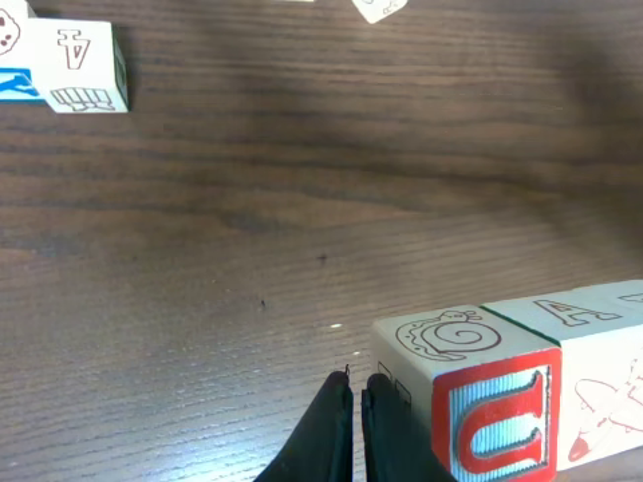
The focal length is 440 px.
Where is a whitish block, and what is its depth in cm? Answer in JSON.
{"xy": [614, 342], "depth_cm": 8.8}
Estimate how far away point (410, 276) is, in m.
0.239
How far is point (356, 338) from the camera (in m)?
0.225
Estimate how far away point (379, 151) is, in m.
0.244
